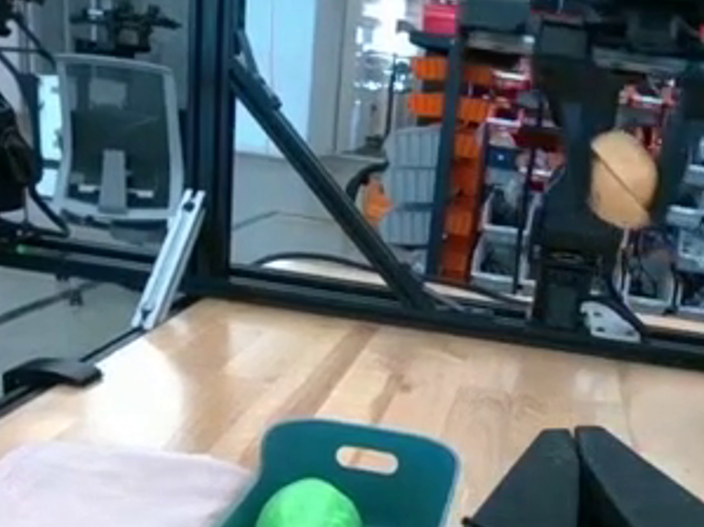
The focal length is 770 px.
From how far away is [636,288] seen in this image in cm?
218.9

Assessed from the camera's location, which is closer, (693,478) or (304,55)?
(693,478)

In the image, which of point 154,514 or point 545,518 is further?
point 154,514

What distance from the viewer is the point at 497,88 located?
245.7cm

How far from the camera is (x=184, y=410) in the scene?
1.784 feet

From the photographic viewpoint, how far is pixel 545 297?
0.737m

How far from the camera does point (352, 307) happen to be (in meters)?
0.765

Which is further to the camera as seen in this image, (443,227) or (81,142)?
(81,142)

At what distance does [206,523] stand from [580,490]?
340 millimetres

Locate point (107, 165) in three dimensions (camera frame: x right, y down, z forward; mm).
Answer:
(-926, -370, 3224)

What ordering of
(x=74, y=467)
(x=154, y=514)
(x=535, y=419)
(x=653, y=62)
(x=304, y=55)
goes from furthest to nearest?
(x=304, y=55)
(x=535, y=419)
(x=74, y=467)
(x=154, y=514)
(x=653, y=62)

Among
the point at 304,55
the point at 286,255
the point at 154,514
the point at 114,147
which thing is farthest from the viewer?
the point at 304,55

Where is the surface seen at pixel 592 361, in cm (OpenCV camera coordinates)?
(22.9, 9.2, 69.6)

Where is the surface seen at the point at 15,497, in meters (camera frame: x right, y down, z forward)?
(-0.167, 0.119, 0.411)

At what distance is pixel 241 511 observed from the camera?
36.8 cm

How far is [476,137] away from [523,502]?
8.235 feet

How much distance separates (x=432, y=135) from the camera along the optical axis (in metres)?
2.604

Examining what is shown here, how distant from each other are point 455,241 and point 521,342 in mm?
1879

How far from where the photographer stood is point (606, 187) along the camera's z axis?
1.181 ft

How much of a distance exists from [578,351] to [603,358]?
0.086ft

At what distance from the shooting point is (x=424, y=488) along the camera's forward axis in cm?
38.8

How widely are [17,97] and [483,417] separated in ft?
1.916

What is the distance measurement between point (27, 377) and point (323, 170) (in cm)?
31.6
